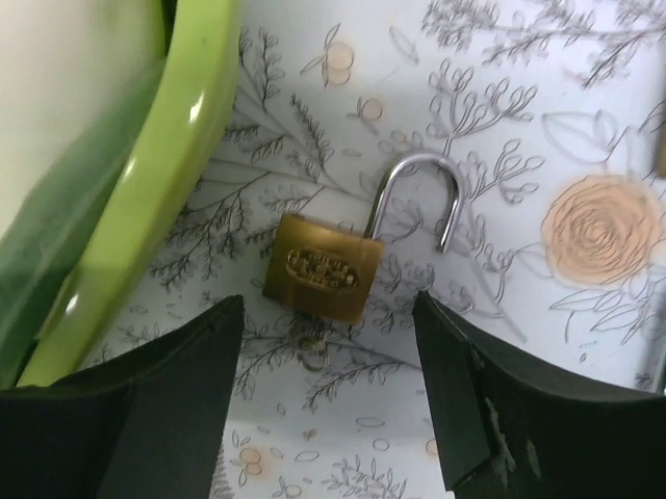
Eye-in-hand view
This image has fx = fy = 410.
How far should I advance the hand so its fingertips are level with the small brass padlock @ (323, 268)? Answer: 0.006 m
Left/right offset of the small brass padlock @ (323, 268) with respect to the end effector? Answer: left by 0.002 m
